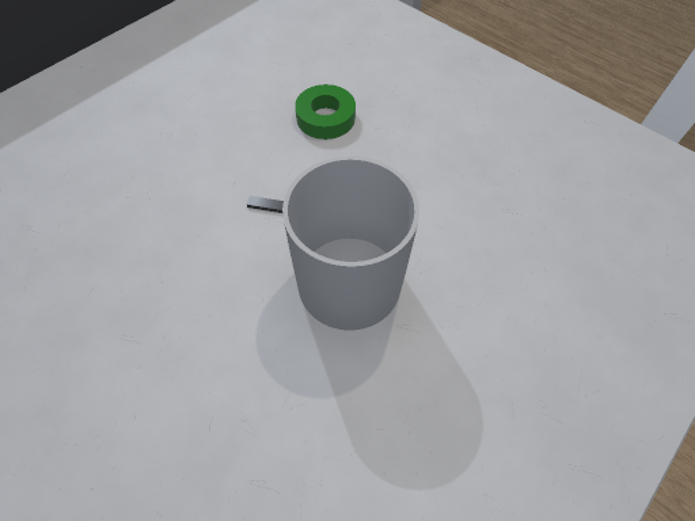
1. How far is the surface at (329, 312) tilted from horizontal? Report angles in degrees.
89
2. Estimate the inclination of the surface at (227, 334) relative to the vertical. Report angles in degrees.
90
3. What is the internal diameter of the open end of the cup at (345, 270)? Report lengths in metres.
0.090
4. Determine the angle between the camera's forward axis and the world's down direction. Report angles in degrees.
31
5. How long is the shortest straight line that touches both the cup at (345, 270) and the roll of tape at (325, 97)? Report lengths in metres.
0.132
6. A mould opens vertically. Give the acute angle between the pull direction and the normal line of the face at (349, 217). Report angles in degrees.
89
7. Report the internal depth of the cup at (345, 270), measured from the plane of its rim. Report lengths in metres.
0.107
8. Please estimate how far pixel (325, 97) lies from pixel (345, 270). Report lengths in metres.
0.291
